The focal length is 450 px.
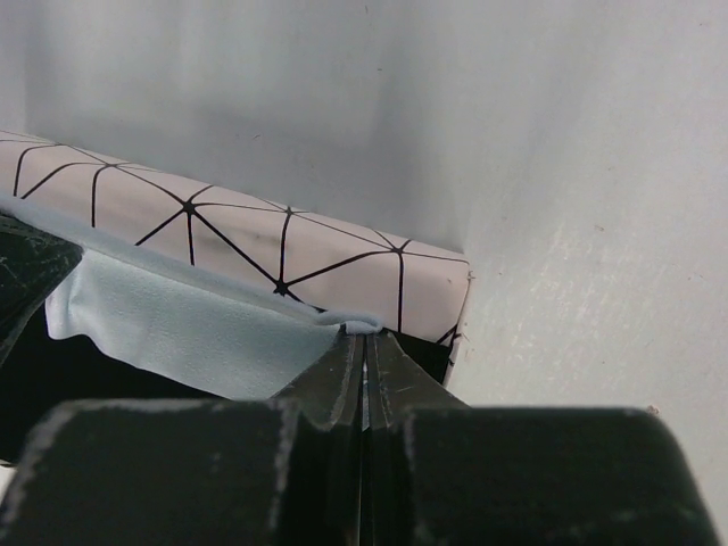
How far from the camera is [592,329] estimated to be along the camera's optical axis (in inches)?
5.70

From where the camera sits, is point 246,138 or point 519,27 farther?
point 246,138

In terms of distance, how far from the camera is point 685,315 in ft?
0.457

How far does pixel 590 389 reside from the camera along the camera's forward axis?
0.151 m

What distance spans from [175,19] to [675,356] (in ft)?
0.632

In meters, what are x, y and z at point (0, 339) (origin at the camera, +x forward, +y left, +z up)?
(0.124, 0.104, -0.018)

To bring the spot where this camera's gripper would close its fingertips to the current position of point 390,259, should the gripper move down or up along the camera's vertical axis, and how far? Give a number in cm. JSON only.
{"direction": "up", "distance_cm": 2.1}

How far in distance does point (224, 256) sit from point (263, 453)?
10.0 centimetres

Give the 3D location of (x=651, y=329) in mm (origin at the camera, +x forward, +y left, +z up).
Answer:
(142, -91, -17)

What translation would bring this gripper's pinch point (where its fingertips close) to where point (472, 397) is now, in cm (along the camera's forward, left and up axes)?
(0.9, -3.8, -2.6)

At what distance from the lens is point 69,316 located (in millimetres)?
154

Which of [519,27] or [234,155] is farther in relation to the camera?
[234,155]

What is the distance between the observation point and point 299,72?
0.137 m

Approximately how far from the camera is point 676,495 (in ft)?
0.099

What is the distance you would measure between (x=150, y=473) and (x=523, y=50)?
0.449 ft

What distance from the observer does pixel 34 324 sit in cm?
15.2

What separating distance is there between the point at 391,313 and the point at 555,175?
6.5 cm

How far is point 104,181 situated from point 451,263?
0.337ft

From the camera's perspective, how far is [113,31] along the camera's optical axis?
0.466 ft

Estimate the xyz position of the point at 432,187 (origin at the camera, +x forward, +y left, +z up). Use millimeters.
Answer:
(140, -20, 28)

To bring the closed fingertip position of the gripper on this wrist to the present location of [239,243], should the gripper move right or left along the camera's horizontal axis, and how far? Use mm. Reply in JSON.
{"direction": "left", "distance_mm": 35}

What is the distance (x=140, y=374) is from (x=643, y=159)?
0.590 feet

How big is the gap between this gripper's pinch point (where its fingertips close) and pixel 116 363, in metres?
0.092

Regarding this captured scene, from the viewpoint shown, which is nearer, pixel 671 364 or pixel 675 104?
pixel 675 104

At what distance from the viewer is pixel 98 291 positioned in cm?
15.3
